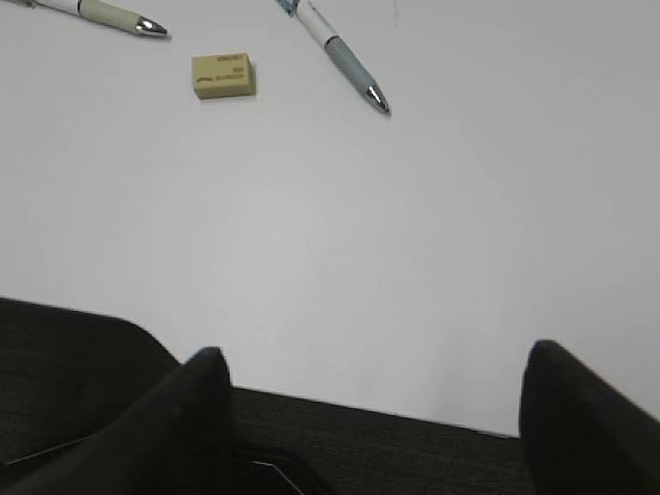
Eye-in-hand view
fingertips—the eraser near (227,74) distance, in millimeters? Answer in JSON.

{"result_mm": 265}

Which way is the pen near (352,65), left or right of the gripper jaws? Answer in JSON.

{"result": "left"}

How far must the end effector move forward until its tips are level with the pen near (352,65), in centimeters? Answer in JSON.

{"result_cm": 25.4}

